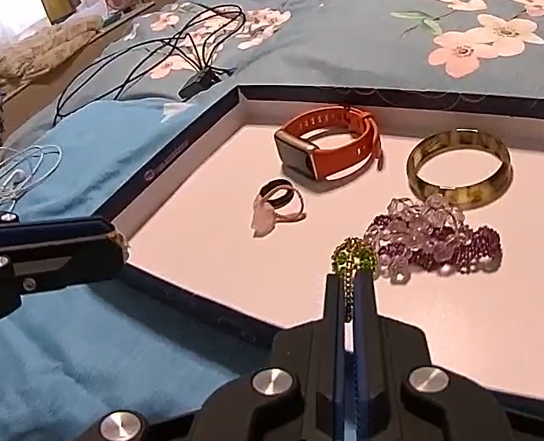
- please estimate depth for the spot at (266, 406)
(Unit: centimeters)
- Close to 7.7 centimeters.
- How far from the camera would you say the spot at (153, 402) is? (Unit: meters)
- It's 0.222 meters away.
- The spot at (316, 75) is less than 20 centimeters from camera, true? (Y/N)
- N.
